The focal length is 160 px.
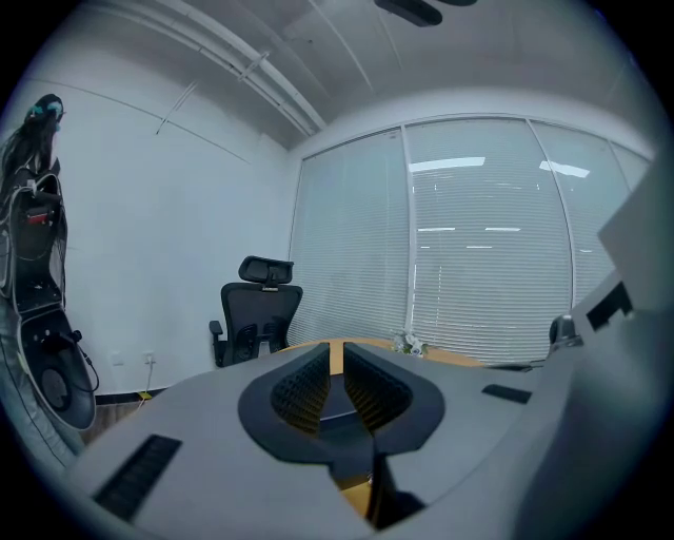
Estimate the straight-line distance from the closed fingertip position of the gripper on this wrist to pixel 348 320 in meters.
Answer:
1.023

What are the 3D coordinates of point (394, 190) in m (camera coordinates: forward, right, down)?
(1.012, 0.405, -0.552)

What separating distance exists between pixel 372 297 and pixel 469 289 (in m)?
0.580

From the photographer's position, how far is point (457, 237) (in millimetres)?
782

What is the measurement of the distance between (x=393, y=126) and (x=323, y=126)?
81.9 centimetres

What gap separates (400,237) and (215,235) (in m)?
1.353

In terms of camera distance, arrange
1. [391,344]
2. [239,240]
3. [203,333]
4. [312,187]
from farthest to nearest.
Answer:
[312,187] > [239,240] > [203,333] > [391,344]

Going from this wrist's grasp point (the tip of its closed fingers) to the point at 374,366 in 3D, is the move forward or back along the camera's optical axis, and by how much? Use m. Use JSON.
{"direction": "back", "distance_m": 0.035}

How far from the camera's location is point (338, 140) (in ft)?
4.203

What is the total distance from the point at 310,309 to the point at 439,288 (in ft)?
3.103

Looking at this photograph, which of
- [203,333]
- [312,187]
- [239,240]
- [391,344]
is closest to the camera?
[391,344]

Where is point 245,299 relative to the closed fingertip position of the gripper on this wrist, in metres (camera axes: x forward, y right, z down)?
(0.682, -0.502, 0.110)

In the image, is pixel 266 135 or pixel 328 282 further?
pixel 266 135

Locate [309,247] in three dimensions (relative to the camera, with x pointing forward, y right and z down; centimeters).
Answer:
(133.2, -23.4, -18.5)

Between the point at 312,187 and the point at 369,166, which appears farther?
the point at 312,187

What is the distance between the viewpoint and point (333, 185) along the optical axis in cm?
128.2

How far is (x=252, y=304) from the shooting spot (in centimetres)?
82.4

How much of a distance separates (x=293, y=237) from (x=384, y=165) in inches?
39.27

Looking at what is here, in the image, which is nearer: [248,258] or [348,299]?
[248,258]

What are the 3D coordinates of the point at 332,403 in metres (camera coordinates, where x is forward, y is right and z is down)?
(0.264, -0.009, 0.270)

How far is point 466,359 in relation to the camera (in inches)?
21.49

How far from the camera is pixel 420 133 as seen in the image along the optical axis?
92.9 centimetres

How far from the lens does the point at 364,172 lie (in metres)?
1.141

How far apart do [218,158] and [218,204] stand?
1.340 ft

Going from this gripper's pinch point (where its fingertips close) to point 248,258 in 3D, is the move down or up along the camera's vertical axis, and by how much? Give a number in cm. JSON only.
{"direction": "up", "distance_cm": 10.7}

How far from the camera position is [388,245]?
1000 mm

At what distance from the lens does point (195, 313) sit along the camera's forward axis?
0.918 m
